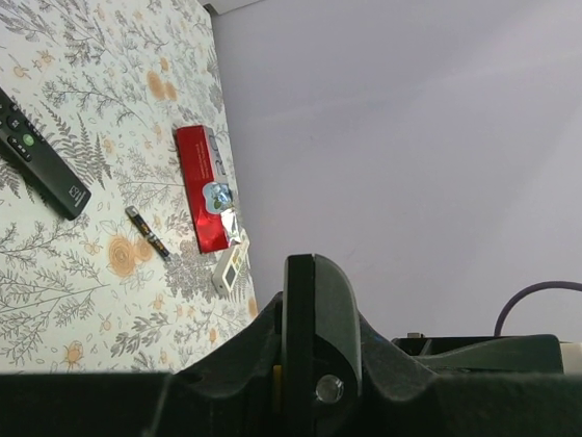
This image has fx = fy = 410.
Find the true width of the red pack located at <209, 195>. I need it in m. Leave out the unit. 0.062
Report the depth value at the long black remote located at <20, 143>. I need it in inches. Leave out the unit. 12.4
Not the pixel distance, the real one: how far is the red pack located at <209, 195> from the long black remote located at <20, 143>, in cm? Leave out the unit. 29.3
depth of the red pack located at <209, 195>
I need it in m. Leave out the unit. 0.598
